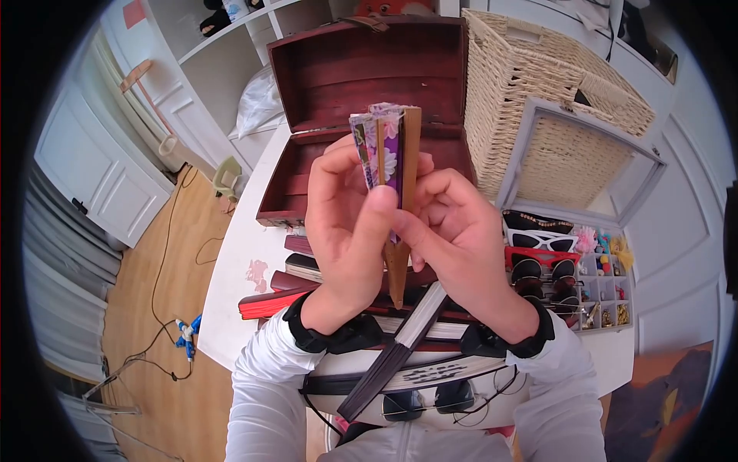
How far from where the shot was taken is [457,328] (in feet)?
0.965

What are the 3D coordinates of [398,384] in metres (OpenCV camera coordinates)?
(0.021, 0.195, 0.278)

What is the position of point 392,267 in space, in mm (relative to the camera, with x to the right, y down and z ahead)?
(8, 24, 207)

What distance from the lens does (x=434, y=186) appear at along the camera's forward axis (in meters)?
0.160

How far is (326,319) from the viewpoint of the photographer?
190 millimetres

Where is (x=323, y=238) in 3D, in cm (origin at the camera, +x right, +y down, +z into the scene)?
(-3.7, -0.1, 14.4)

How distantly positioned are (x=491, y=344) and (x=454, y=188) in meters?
0.173

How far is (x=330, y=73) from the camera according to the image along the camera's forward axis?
412 millimetres

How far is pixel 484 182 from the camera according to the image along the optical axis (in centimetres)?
36.2

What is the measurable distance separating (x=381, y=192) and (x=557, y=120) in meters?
0.283

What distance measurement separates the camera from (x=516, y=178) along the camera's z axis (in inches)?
11.71

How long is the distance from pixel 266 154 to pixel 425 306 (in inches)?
21.18

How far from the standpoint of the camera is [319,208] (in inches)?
5.51

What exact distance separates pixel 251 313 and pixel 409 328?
25.4 cm

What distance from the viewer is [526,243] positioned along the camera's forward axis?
339 millimetres

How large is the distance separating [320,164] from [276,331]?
0.580 feet

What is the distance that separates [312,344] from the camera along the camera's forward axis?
0.668 ft

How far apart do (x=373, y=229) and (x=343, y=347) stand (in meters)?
0.176
